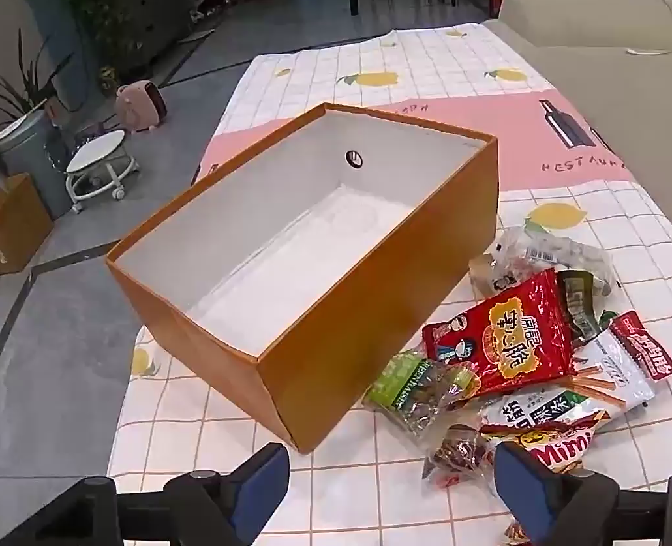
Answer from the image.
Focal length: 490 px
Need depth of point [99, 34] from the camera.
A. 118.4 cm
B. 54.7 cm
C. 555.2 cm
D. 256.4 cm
D. 256.4 cm
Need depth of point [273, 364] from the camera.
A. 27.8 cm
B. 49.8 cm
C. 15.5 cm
A. 27.8 cm
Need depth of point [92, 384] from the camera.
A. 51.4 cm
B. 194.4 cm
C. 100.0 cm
C. 100.0 cm
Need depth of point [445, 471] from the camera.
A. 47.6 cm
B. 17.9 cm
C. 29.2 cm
C. 29.2 cm
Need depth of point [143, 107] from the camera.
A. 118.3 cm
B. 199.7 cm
B. 199.7 cm
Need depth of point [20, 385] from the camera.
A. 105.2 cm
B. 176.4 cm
A. 105.2 cm
